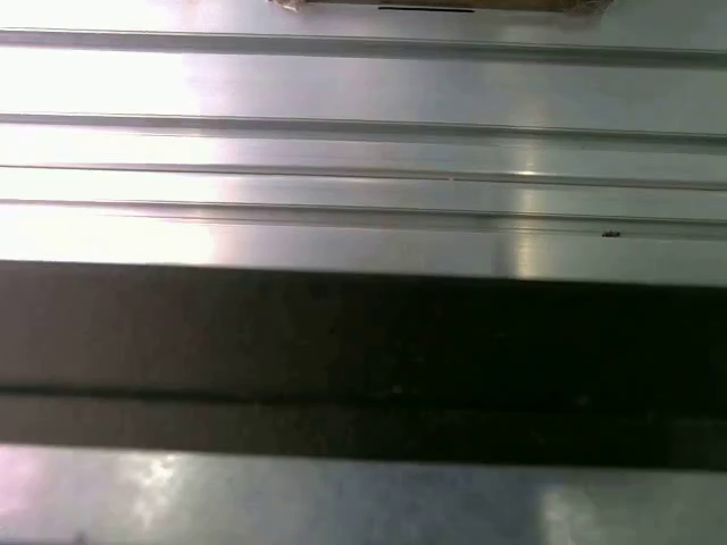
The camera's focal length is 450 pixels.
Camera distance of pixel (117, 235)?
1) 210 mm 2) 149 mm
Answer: 1) 210 mm
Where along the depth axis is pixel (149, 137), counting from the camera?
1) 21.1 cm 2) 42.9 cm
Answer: 1) 21.1 cm
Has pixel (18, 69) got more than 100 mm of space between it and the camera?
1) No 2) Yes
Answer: 2) Yes
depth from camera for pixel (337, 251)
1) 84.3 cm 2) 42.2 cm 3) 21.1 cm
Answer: 3) 21.1 cm
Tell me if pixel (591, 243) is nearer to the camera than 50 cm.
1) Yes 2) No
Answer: 1) Yes
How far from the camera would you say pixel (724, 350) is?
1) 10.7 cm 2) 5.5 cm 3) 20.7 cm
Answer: 3) 20.7 cm
